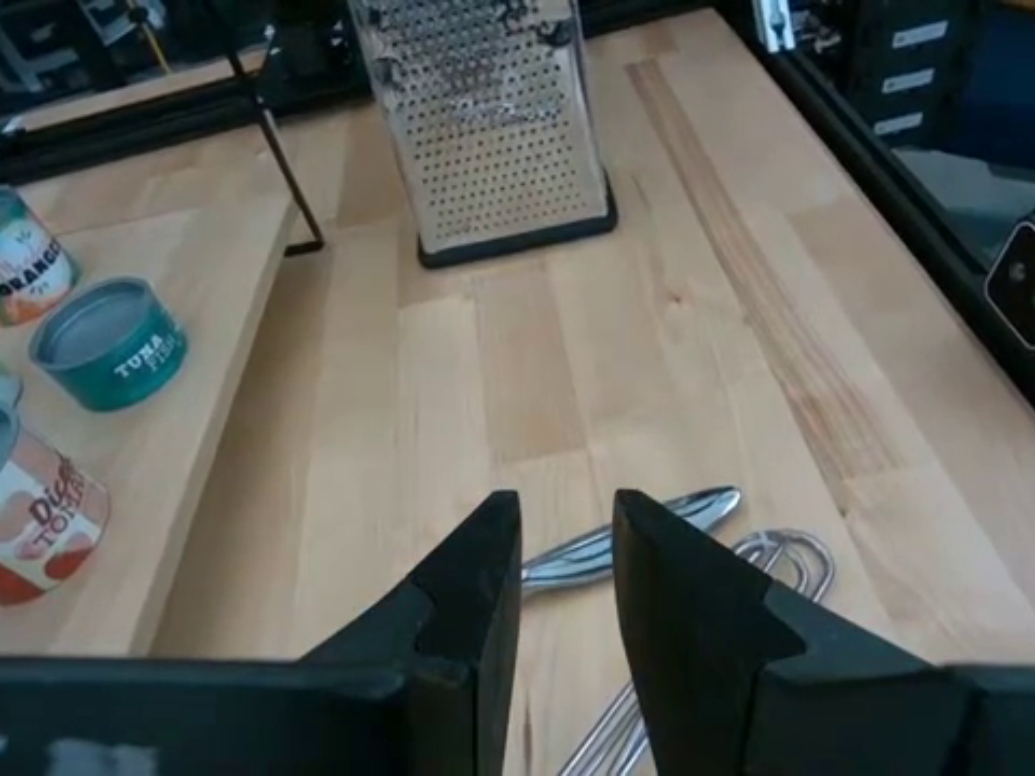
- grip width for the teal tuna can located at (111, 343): 5.9 centimeters
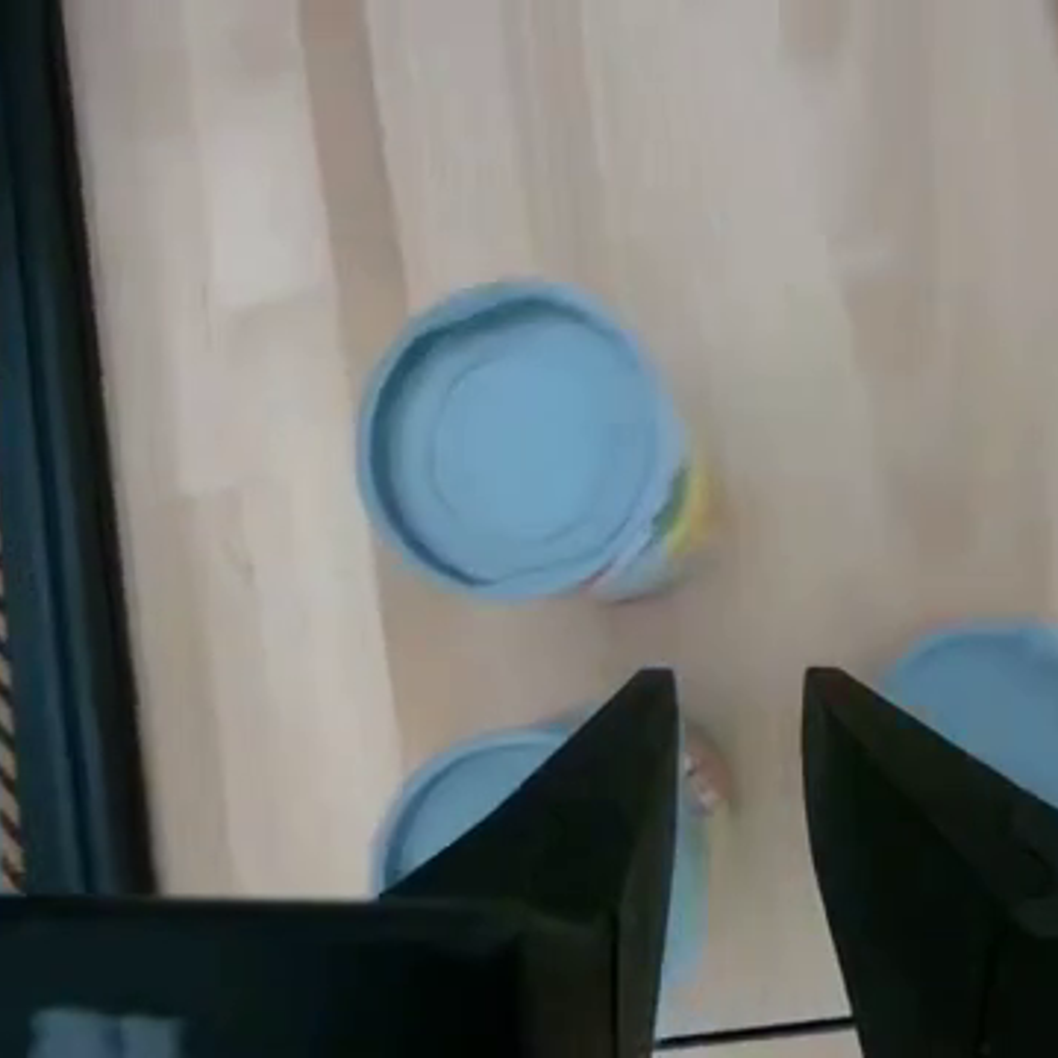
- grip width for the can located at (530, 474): 6.7 centimeters
